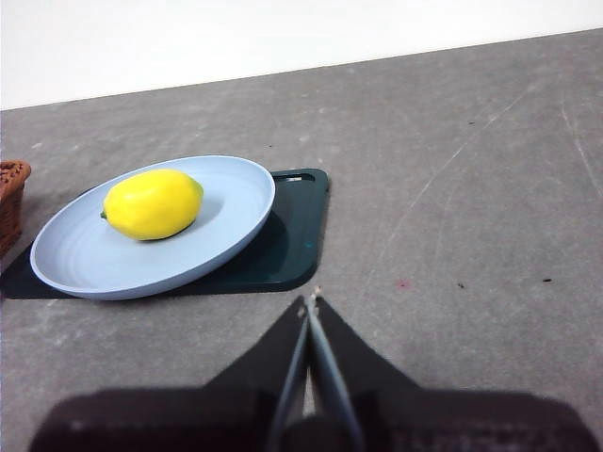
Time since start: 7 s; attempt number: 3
What depth does the camera see the point at column 138, row 27 at, in mm?
~698 mm
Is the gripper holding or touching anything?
No, nothing.
Tell me the distance from the camera to the lemon at column 152, row 202. Use mm.
~329 mm
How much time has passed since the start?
7 s
What's the range from the camera to the plate at column 236, row 213, in mm?
~369 mm
Tell me the distance from the viewpoint to the black tray at column 291, row 240. Use mm.
~337 mm
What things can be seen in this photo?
A yellow fruit on a pale blue plate, a dark tray, part of a brown woven item and the gripper are on or above a grey surface.
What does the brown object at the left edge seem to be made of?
It seems to be made of a woven material such as wicker.
